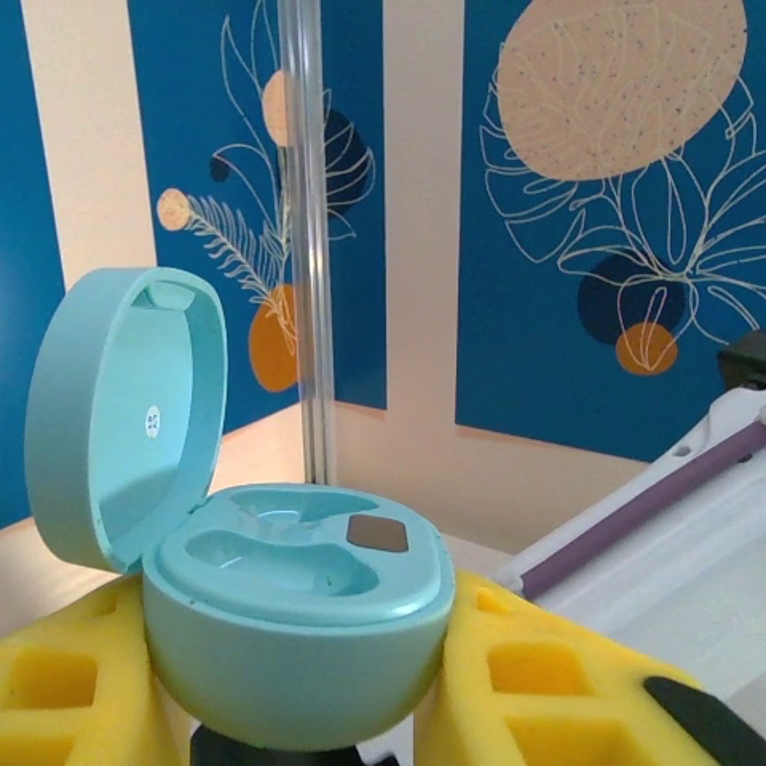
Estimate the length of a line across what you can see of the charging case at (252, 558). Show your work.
Real size ~ 5.8 cm
Opposite edges: (46, 335), (401, 718)
Size in the image = sqrt((401 - 46)**2 + (718 - 335)**2) = 522 px
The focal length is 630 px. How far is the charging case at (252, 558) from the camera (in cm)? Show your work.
Distance from the camera = focal length * real size / size in the image = 630 * 5.8 / 522 = 7.0 cm
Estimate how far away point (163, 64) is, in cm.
72.5
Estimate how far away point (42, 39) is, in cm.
61.5
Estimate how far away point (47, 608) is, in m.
0.702
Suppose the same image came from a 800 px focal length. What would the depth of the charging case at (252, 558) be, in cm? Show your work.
Distance from the camera = focal length * real size / size in the image = 800 * 5.8 / 522 = 8.9 cm
